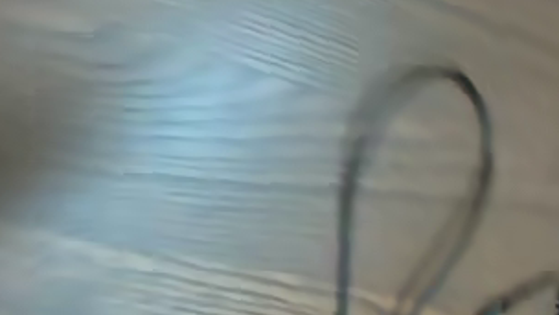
**Tell me how far into the scene the surface at <427, 271> sits, measured from the camera.**
43.7 centimeters

**Compared with the surface at <385, 100>, is the surface at <57, 185> closer to the camera?**
yes

**Which is closer: the surface at <524, 133>, the surface at <265, 194>?**
the surface at <265, 194>

**The surface at <304, 148> is how far from the camera?**
39.0 centimeters

**I'm checking: the surface at <223, 50> further than 50 centimeters from the camera?**
no

**Between the surface at <385, 100> and the surface at <265, 194>, how far is it?**
10.5 centimeters

